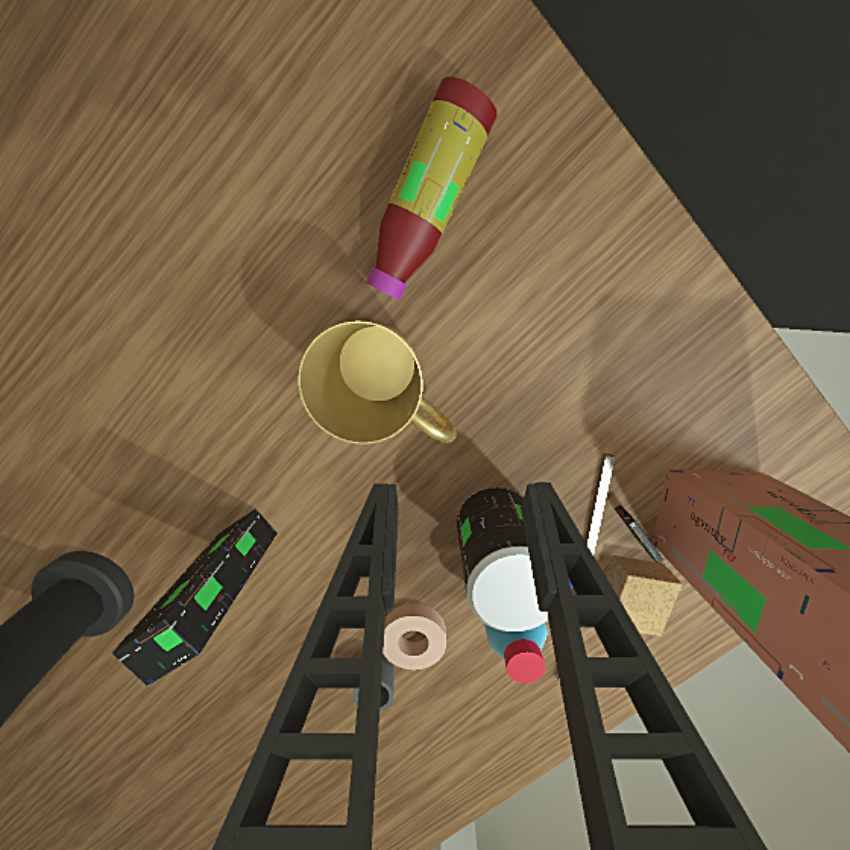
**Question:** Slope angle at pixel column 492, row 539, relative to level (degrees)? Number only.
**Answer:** 90

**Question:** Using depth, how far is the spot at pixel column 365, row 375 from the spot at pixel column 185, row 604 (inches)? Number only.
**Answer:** 9

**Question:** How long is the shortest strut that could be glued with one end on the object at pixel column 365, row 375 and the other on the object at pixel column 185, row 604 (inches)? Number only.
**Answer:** 6

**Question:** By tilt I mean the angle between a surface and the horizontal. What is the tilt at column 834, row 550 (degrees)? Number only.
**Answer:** 90

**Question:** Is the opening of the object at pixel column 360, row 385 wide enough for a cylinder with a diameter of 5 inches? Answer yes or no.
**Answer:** No.

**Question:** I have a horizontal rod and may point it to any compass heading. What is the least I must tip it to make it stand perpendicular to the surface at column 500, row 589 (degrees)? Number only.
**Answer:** 90

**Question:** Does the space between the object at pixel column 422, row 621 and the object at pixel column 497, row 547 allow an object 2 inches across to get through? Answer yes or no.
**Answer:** Yes.

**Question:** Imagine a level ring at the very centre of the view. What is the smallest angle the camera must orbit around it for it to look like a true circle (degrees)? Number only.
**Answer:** 16

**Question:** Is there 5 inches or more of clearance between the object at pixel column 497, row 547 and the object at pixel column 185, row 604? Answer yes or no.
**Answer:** Yes.

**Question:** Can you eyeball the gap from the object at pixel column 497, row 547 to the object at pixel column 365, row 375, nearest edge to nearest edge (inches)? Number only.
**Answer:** 3

